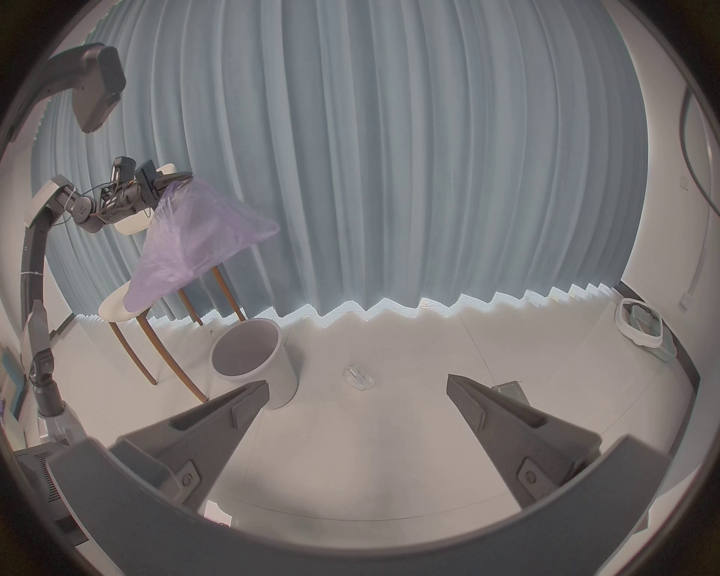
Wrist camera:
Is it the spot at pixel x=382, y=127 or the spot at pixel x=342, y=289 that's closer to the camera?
That's the spot at pixel x=382, y=127.
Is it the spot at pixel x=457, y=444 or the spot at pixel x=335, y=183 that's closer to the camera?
That's the spot at pixel x=457, y=444.
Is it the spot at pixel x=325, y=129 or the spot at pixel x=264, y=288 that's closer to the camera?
That's the spot at pixel x=325, y=129.
